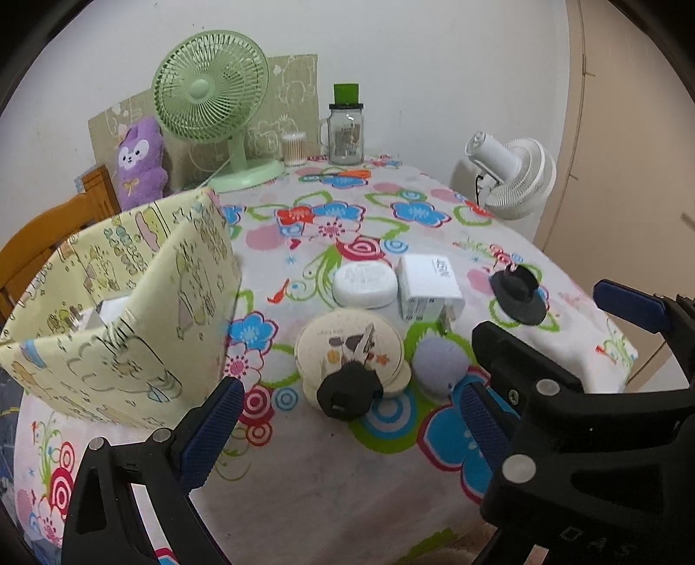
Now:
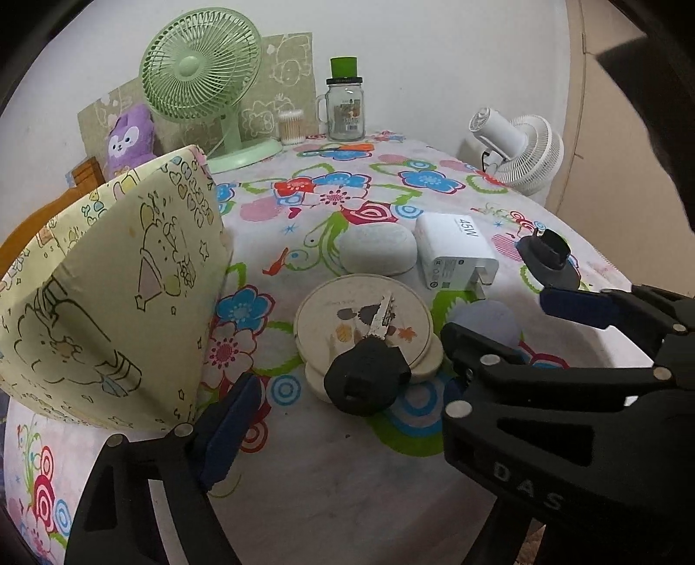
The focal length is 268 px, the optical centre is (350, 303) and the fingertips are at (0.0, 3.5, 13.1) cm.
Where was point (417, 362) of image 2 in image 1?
[388, 382]
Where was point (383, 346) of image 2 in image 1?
[363, 369]
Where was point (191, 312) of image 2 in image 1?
[212, 335]
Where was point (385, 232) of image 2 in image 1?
[370, 272]
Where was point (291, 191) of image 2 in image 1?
[292, 220]
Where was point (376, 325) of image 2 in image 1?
[358, 352]
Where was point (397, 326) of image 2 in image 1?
[375, 353]
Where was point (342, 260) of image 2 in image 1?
[334, 293]
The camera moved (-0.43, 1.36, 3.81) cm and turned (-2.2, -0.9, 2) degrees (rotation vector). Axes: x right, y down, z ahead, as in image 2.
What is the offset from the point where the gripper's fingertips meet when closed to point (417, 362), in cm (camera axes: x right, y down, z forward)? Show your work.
In image 1: (388, 382)
Lens distortion: small
Corrected for the turn = (388, 382) rotated by (2.2, 0.9, -2) degrees = (394, 370)
Shift in x = 394 − 417 = -23 px
Pixels from centre = 394 − 350 = 44 px
Depth = (focal length × move right − pixels from centre × move ahead) ÷ shift = (268 × (-0.43) − 44 × 3.81) ÷ (-23) = (-115.24 − 167.64) ÷ (-23) = -282.88 ÷ (-23) = 12.3 cm
Right of the camera ≈ 3.2 cm
Down from the camera ≈ 2.8 cm
From the fingertips = (right, down, depth) − fingertips = (3.2, 2.8, 12.3) − (0.0, 3.5, 13.1) = (3.2, -0.7, -0.8) cm
Between the fingers? maybe
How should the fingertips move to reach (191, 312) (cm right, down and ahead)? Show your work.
In image 1: (212, 335)
Lens distortion: too large to triangulate
Depth by eye ≈ 12.0 cm
Right of the camera ≈ -8.1 cm
Down from the camera ≈ 0.4 cm
From the fingertips = (right, down, depth) − fingertips = (-8.1, 0.4, 12.0) − (0.0, 3.5, 13.1) = (-8.1, -3.1, -1.1) cm
Between the fingers? no
